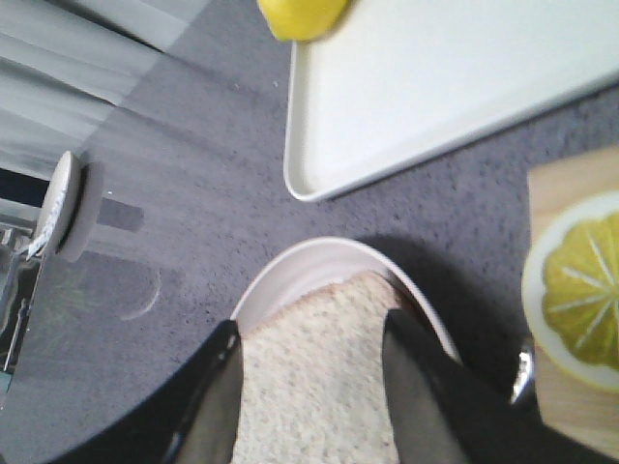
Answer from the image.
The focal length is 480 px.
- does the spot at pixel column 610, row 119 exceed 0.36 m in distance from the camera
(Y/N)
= N
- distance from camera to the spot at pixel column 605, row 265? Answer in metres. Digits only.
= 0.150
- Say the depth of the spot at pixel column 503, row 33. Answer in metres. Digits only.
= 0.224
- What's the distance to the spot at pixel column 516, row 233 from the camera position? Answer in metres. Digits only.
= 0.193
